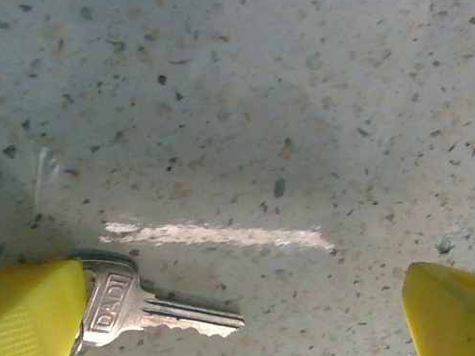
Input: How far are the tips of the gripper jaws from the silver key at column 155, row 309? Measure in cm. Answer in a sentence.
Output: From the fingertips, the distance to the silver key at column 155, row 309 comes to 3cm.
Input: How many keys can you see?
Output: Just one.
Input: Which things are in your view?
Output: I can see a metal key, a light streak on a speckled surface, and my two yellow gripper fingers.
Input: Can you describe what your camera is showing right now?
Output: I'm looking down at a pale, speckled surface with a light streak running across it. A silver metal key lies near the lower left, partly hidden by one of my yellow gripper fingers. My other yellow finger is at the lower right edge.
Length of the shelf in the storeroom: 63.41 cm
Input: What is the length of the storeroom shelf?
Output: The storeroom shelf is 63.41 cm long.
